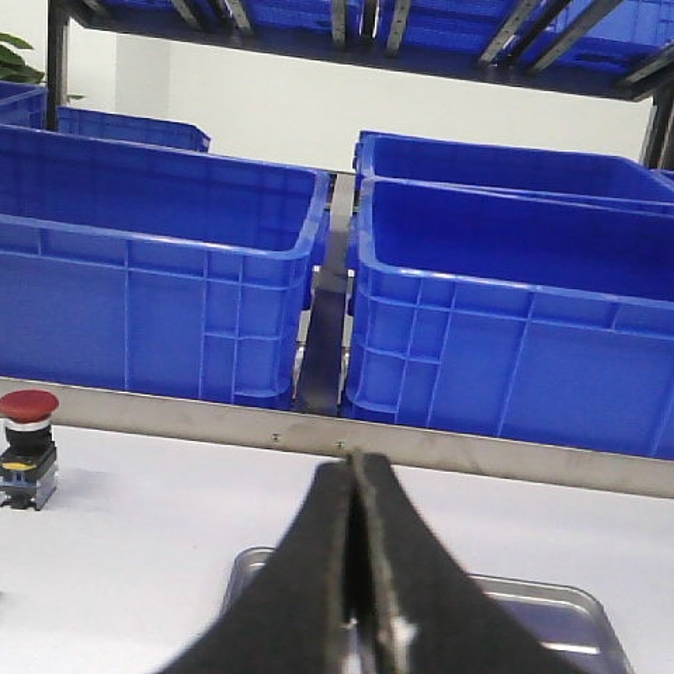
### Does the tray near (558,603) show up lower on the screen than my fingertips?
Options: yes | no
yes

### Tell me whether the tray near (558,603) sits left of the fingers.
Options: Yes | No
No

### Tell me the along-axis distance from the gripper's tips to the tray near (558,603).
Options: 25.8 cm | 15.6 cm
25.8 cm

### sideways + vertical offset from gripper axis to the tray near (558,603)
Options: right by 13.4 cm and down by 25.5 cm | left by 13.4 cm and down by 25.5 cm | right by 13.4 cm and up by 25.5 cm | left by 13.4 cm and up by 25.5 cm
right by 13.4 cm and down by 25.5 cm

